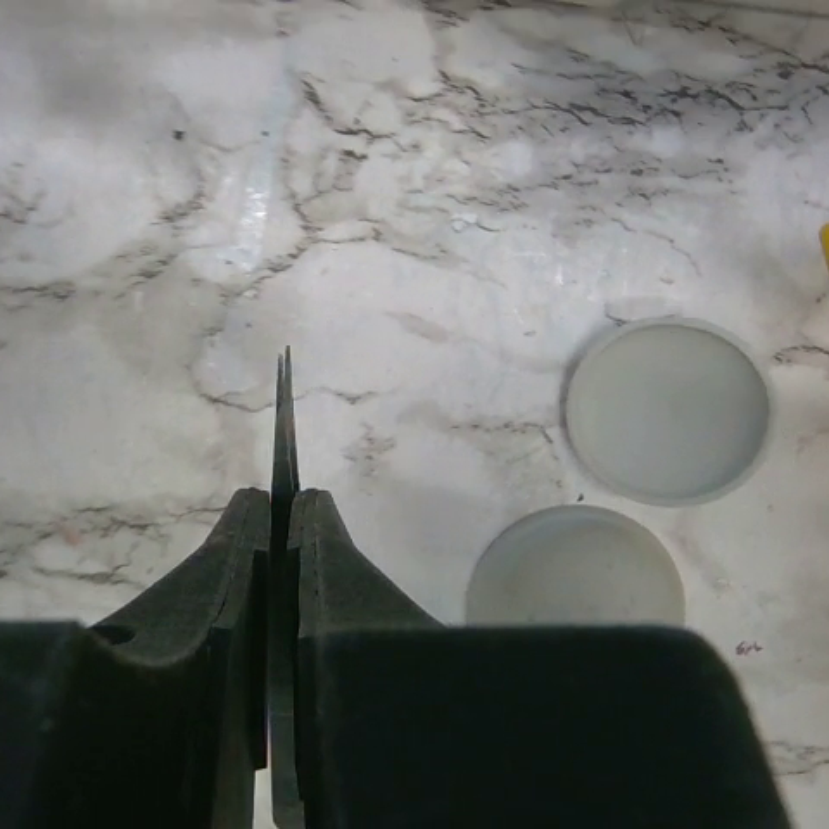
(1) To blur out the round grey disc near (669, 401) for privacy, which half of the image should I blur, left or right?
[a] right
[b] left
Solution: a
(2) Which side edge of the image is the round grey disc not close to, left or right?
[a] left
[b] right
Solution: a
